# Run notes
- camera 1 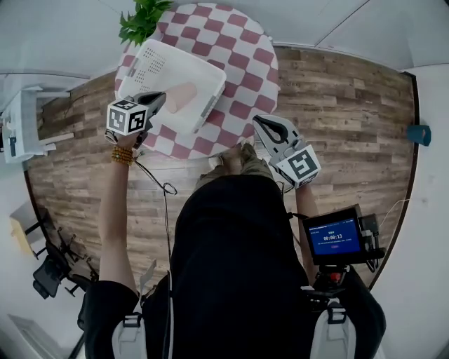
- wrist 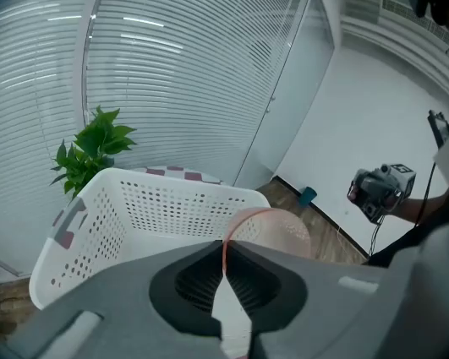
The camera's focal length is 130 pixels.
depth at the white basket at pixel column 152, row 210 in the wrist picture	11.1 inches
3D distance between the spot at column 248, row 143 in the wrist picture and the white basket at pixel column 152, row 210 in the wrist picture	37.2 inches
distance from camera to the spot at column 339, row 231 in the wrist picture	66.5 inches
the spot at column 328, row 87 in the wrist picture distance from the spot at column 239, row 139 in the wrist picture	67.3 inches
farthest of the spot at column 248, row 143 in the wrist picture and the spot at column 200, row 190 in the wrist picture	The spot at column 248, row 143 in the wrist picture
